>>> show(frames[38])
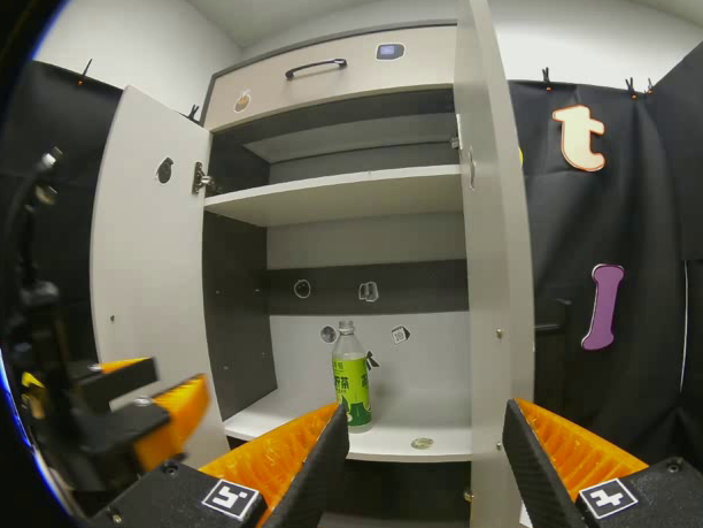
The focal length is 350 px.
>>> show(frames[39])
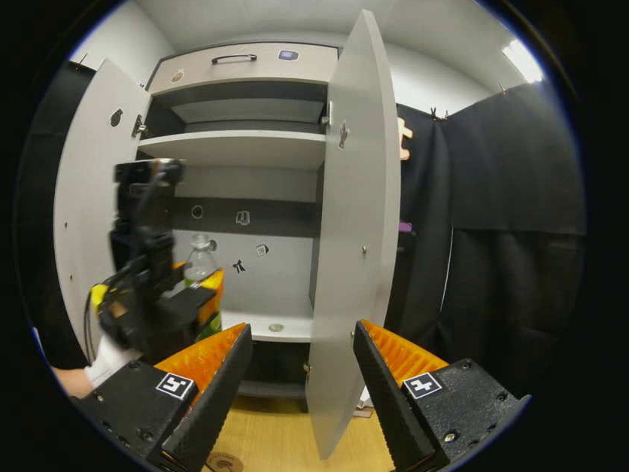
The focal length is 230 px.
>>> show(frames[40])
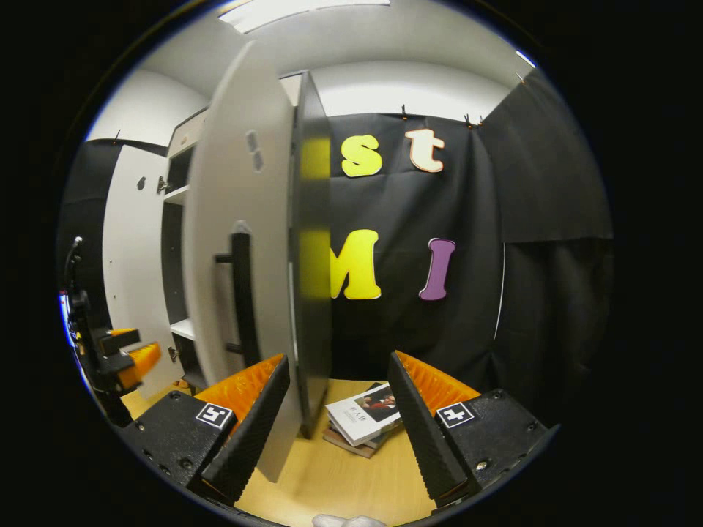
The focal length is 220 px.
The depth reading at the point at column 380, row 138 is 89.1 centimeters.
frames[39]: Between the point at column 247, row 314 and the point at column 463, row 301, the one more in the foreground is the point at column 247, row 314.
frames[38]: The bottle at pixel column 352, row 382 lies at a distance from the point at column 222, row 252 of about 40.3 centimeters.
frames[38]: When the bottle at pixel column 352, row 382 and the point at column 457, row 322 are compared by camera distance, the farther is the point at column 457, row 322.
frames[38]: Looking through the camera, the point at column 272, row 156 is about 80.8 centimeters away.
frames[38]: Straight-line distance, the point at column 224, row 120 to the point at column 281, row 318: 55.0 centimeters.
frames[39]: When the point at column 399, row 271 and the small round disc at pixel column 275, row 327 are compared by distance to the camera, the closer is the small round disc at pixel column 275, row 327.
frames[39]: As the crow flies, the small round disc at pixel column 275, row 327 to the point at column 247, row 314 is 11.4 centimeters.
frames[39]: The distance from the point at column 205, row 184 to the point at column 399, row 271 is 96.0 centimeters.
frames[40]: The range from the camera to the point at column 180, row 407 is 4.9 centimeters.
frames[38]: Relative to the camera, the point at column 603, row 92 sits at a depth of 86.4 centimeters.
